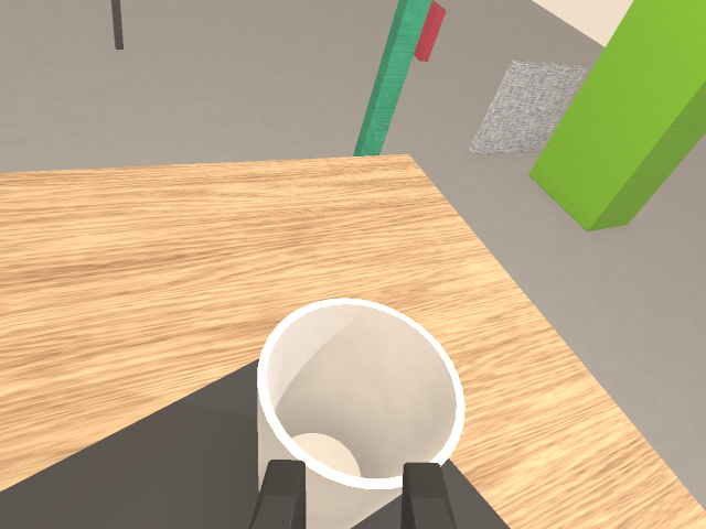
<question>Report the point-to-point distance between point (688, 310) and the cup located at (354, 405). Tell me briefly.</question>
<answer>My estimate is 7.2 feet.</answer>
<question>I want to know how far point (361, 75) is from point (482, 193). Tell me briefly.</question>
<answer>Straight line: 3.5 feet.</answer>
<question>Give me the direct distance from point (511, 143) to point (202, 84). Tell me briefly.</question>
<answer>5.0 feet or so.</answer>
<question>At what distance from the camera does the cup located at (354, 405) appear? Tell me briefly.</question>
<answer>0.7 feet, roughly.</answer>
<question>How far does the camera sit from point (482, 193)? Tell me briefly.</question>
<answer>Point (482, 193) sits about 7.2 feet away.</answer>
<question>Tell me how far it is between point (645, 348) and point (568, 231). Tell me briefly.</question>
<answer>~2.0 feet</answer>
<question>Is it more than 20 feet from the camera to point (361, 75)? Yes or no?</question>
<answer>no</answer>
